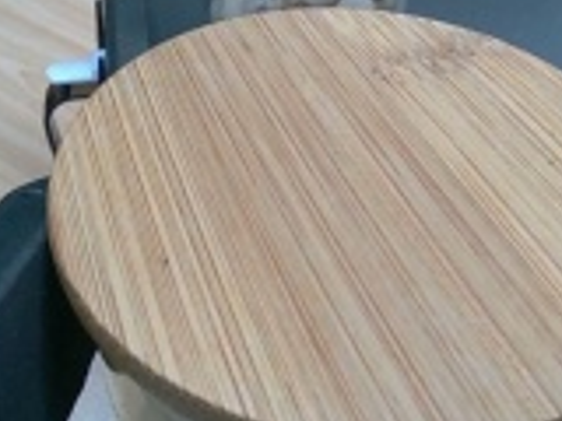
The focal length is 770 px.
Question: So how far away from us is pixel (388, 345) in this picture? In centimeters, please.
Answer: About 5.7 cm.

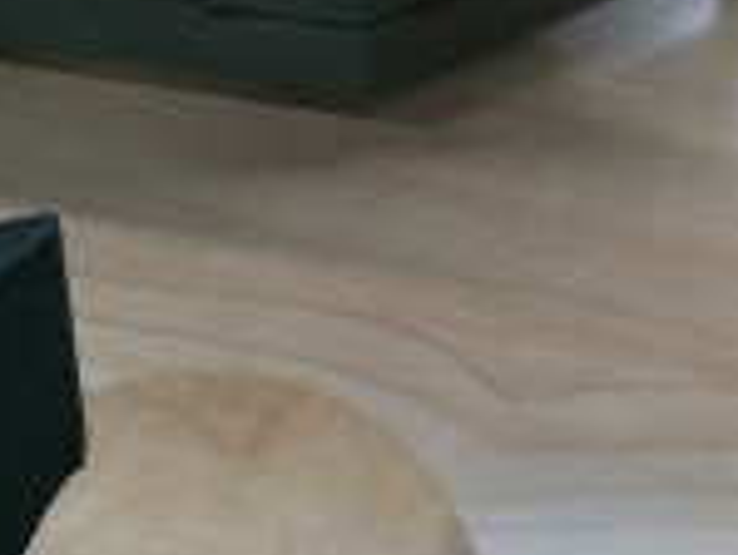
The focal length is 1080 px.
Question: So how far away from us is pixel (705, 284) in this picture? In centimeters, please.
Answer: About 24.1 cm.

